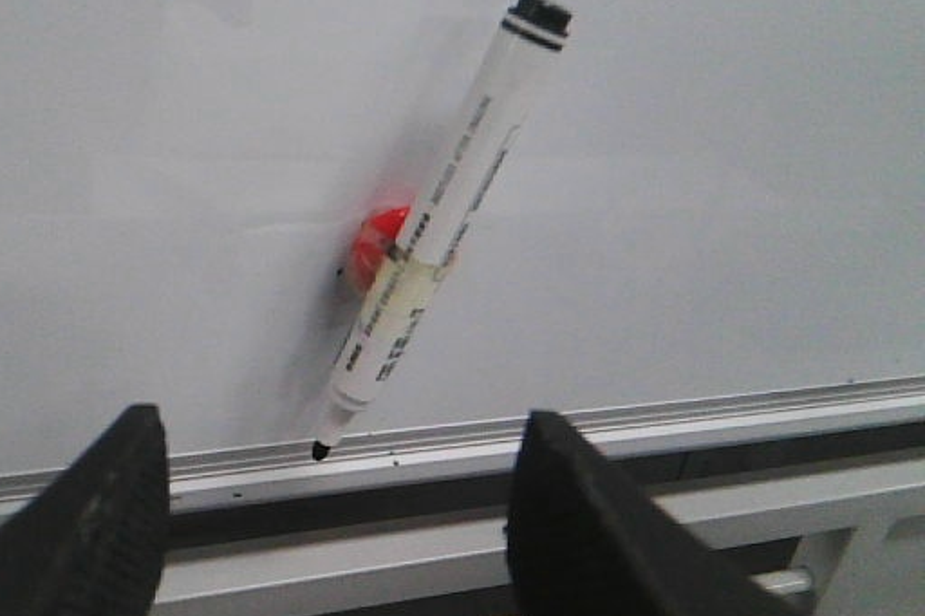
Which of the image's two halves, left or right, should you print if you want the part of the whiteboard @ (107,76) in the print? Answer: Left
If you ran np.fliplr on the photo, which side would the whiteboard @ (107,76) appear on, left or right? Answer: Right
